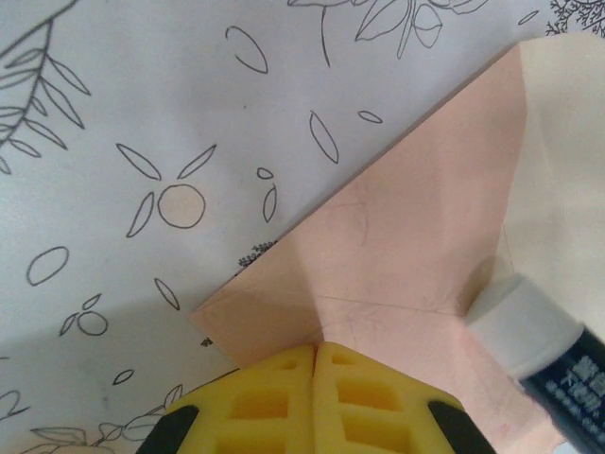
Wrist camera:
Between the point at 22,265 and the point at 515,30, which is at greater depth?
the point at 515,30
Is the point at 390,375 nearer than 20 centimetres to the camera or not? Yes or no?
yes
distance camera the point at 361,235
9 centimetres
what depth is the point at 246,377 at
7 centimetres
